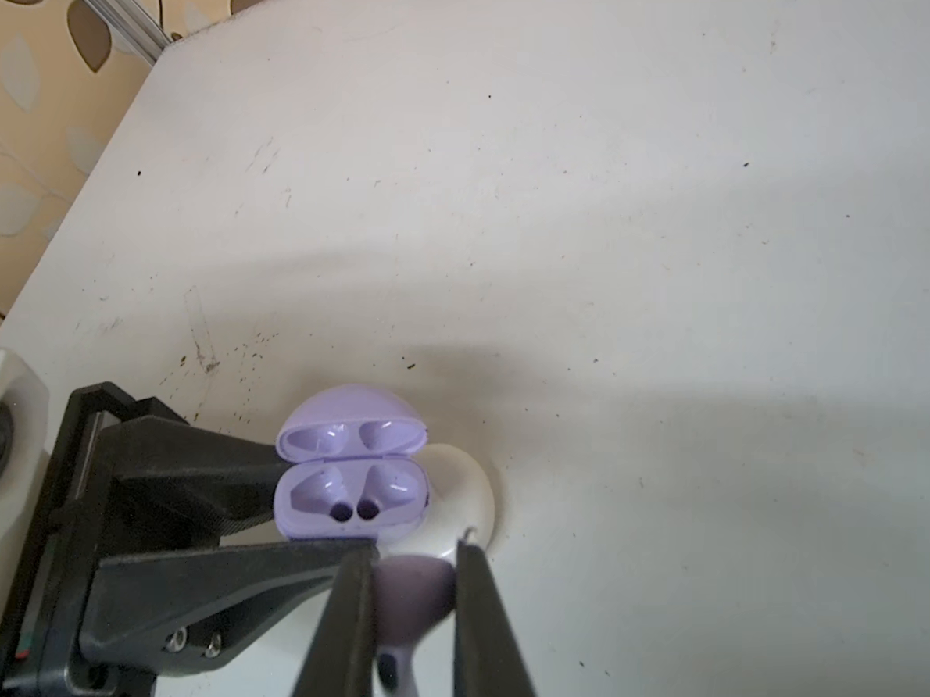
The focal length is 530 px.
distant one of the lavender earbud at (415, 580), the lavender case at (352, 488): lavender case
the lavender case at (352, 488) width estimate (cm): 4
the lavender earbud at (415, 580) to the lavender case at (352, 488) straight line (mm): 79
